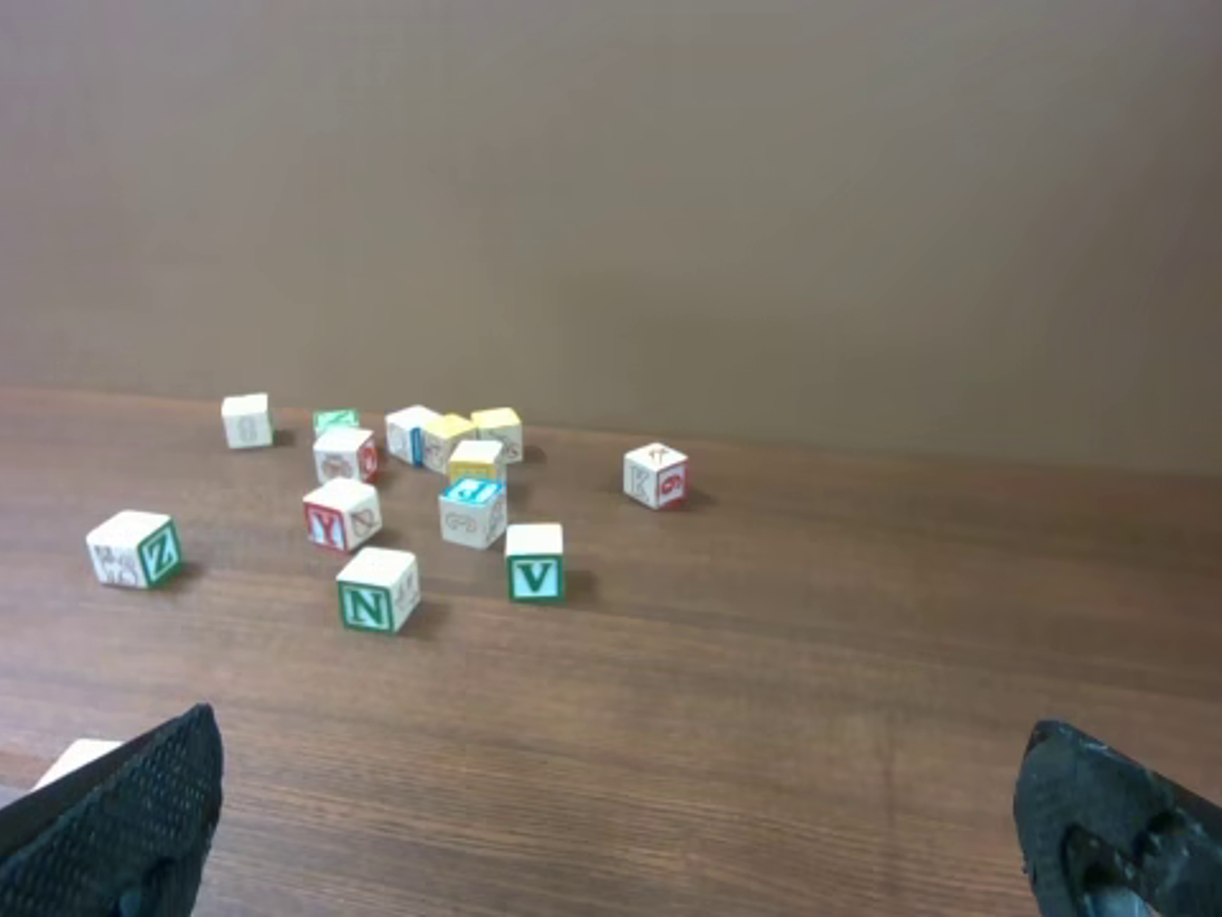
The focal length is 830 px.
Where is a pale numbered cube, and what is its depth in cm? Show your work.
Location: (342, 505)
Edges: (306, 515), (380, 515)
Apparent size = 380 - 306 = 74 px
True size: about 4.1 cm
Distance = focal length * true size / apparent size = 830 * 4.1 / 74 = 46.0 cm
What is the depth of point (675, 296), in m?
0.60
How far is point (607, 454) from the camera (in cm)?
60.8
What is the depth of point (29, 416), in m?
0.65
